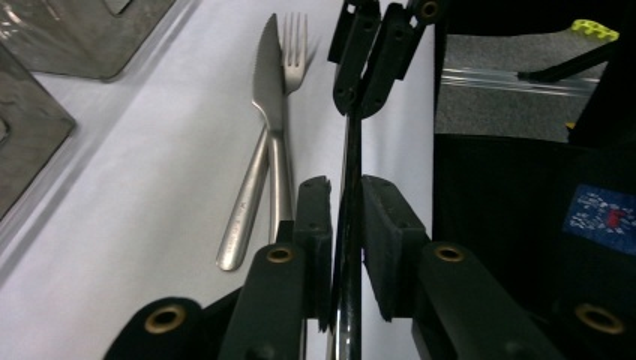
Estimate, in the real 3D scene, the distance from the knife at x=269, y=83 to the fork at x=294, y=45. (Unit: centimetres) I get 5 cm.
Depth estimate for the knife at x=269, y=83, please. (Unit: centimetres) Its depth is about 23 cm.
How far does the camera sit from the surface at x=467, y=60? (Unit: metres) Roughly 1.19 m from the viewpoint.
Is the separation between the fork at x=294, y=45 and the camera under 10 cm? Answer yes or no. no
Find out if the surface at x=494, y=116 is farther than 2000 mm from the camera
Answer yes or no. no
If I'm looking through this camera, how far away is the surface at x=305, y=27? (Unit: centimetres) Its depth is about 27 cm.
